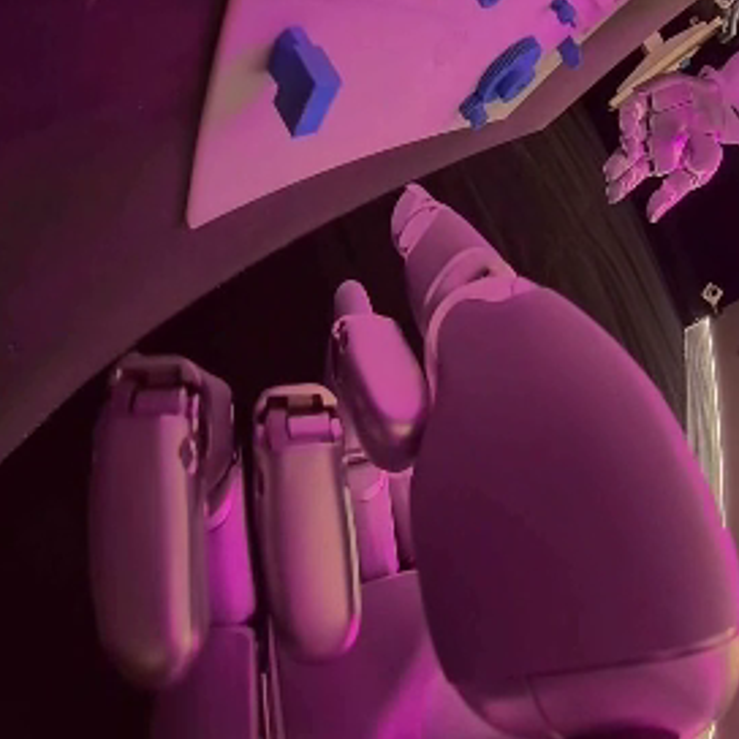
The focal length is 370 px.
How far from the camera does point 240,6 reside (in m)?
0.088

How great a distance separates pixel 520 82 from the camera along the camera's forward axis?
0.788ft

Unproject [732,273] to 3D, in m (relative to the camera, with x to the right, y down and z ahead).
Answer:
(2.600, -0.564, 1.742)

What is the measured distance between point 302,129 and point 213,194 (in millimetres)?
67

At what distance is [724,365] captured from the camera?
1556 mm

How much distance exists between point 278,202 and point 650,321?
222.3cm

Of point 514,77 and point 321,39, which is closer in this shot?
point 321,39

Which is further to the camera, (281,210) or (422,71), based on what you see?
(281,210)

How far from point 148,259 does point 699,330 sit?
3079 millimetres

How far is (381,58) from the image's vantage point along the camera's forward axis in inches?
5.94

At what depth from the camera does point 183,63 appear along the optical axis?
97mm

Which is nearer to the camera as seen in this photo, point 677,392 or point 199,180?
point 199,180

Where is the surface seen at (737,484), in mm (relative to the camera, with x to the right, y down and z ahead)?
(1613, 454, 1052)

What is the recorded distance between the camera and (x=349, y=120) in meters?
0.186

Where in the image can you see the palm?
(359, 737)

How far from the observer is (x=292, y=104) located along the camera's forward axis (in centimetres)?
11.1

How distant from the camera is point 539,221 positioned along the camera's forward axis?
48.25 inches

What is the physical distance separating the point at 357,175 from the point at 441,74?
9.6 cm
